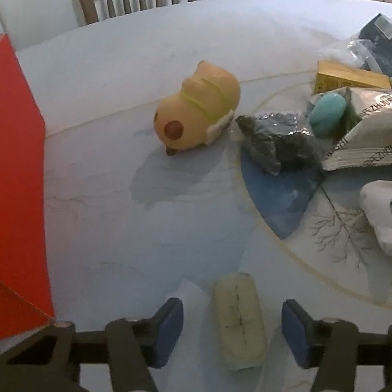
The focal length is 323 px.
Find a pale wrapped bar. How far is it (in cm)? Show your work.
Position in the image: (240, 325)
Edge pixels: (214, 324), (262, 317)
Size in pixels = sqrt((262 - 214)^2 + (324 - 317)^2) = 49 px
True size: about 2.3 cm
Depth = focal length * true size / size in pixels = 323 * 2.3 / 49 = 15.2 cm
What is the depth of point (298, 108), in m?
0.260
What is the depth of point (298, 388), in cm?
14.1
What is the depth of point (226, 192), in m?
0.208
